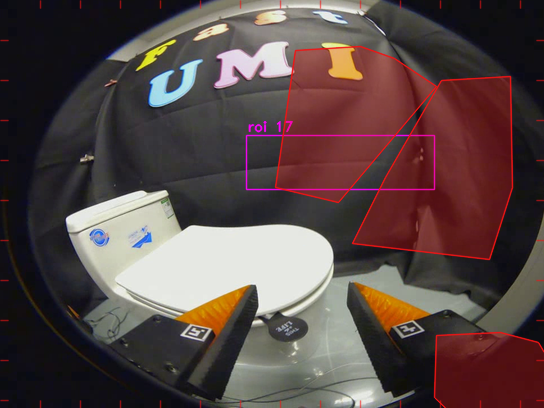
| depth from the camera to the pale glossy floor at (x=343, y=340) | 0.37 m |
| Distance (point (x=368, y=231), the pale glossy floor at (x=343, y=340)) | 0.57 m |
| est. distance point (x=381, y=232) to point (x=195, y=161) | 0.92 m |
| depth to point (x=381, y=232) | 0.76 m |
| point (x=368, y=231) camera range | 0.77 m |
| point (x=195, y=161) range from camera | 0.74 m |
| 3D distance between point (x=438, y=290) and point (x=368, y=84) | 1.17 m |
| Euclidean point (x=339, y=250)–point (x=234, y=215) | 0.51 m |
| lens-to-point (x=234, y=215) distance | 0.78 m |
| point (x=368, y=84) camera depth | 0.59 m |
